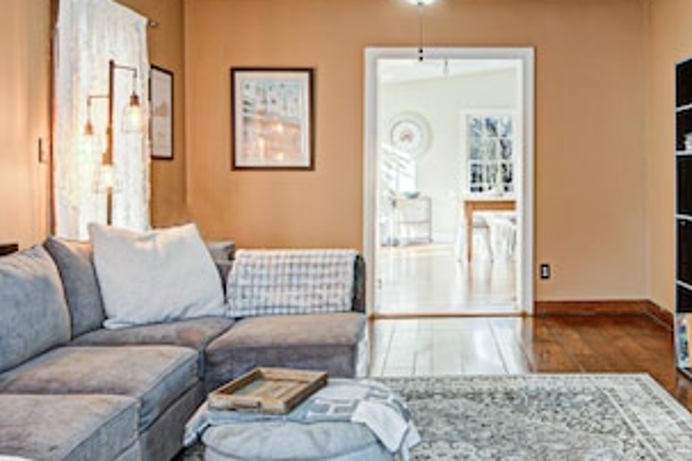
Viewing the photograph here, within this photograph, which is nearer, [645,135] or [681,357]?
[681,357]

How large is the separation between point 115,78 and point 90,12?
0.46 m

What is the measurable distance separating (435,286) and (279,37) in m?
2.93

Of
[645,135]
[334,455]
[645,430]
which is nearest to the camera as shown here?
[334,455]

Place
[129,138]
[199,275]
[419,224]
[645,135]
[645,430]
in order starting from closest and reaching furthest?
[645,430], [199,275], [129,138], [645,135], [419,224]

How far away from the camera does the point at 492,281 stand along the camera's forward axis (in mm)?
7538

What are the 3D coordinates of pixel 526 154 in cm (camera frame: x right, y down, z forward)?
(148, -62, 569)

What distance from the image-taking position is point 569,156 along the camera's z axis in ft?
18.7

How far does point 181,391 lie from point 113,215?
5.93ft

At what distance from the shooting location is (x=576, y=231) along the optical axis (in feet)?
18.9

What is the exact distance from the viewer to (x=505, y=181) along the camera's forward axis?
1109 cm

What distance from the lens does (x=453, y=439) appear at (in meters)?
3.21

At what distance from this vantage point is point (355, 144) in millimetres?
5890

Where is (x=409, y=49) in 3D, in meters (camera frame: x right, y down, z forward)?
(0.53, -1.49, 5.76)

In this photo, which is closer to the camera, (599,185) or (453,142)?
(599,185)

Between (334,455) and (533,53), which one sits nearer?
(334,455)

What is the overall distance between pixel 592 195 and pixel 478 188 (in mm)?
5516

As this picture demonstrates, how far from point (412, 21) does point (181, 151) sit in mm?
2129

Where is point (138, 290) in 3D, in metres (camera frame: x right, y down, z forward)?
(-0.96, 0.27, 3.67)

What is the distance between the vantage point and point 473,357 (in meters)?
4.59

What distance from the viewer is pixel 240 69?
5959mm

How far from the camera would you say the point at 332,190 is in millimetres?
5953

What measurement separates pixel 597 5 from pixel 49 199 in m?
4.28
